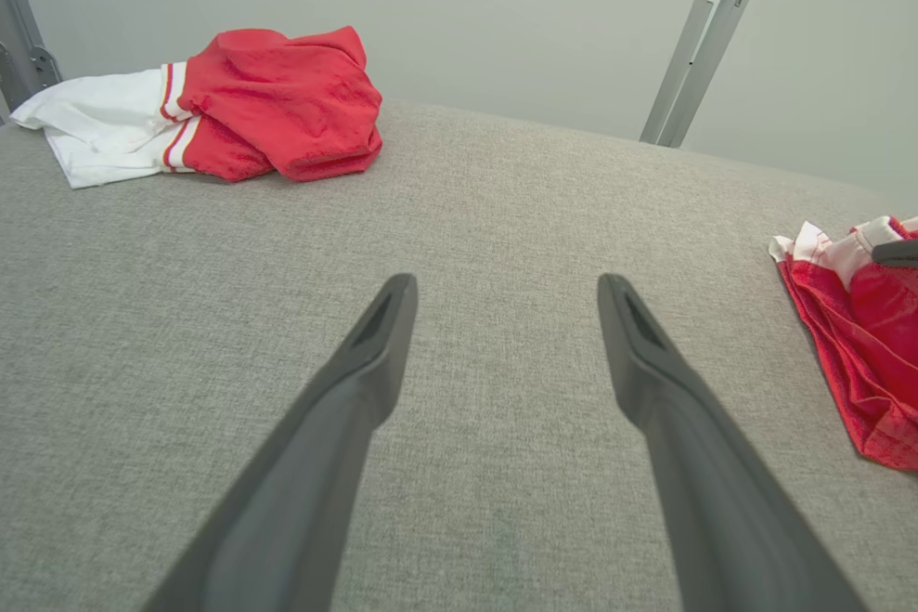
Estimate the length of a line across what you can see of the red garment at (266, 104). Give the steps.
True size ~ 13.2 cm
Edge pixels: (161, 106), (379, 102)
Size in pixels = sqrt((379 - 161)**2 + (106 - 102)**2) = 218 px
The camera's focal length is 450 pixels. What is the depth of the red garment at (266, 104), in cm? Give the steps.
Distance = focal length * true size / size in pixels = 450 * 13.2 / 218 = 27.2 cm
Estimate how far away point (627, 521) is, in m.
0.165
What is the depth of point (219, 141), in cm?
26.4
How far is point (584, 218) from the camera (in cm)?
29.6
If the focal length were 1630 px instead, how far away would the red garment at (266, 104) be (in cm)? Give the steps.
Distance = focal length * true size / size in pixels = 1630 * 13.2 / 218 = 98.7 cm
